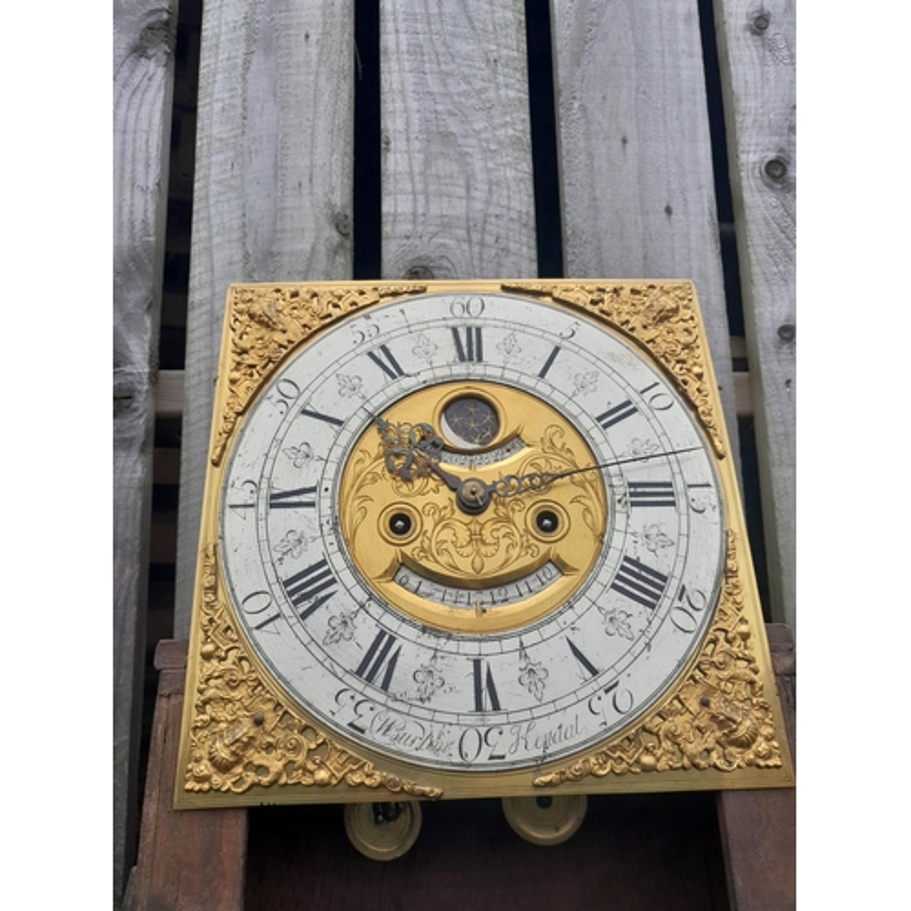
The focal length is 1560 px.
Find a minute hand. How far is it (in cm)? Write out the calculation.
Pixel: (549, 478)
Edge pixels: (489, 491), (700, 447)
Size in the image = sqrt((700 - 489)^2 + (491 - 447)^2) = 216 px
True size ≈ 11.9 cm
Distance from the camera = focal length * true size / size in the image = 1560 * 11.9 / 216 = 85.9 cm
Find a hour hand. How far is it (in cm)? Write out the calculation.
Pixel: (409, 449)
Edge pixels: (374, 421), (450, 483)
Size in the image = sqrt((450 - 374)^2 + (483 - 421)^2) = 98 px
True size ≈ 5.4 cm
Distance from the camera = focal length * true size / size in the image = 1560 * 5.4 / 98 = 86.0 cm
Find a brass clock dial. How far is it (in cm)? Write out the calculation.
Pixel: (467, 534)
Edge pixels: (226, 600), (724, 469)
Size in the image = sqrt((724 - 226)^2 + (600 - 469)^2) = 515 px
True size ≈ 27.9 cm
Distance from the camera = focal length * true size / size in the image = 1560 * 27.9 / 515 = 84.5 cm
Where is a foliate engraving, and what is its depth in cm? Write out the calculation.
Pixel: (259, 722)
Edge pixels: (199, 647), (425, 797)
Size in the image = sqrt((425 - 199)^2 + (797 - 647)^2) = 271 px
True size ≈ 14.0 cm
Distance from the camera = focal length * true size / size in the image = 1560 * 14.0 / 271 = 80.6 cm
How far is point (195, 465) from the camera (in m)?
0.949
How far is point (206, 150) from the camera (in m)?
1.019
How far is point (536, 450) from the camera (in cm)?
86.4
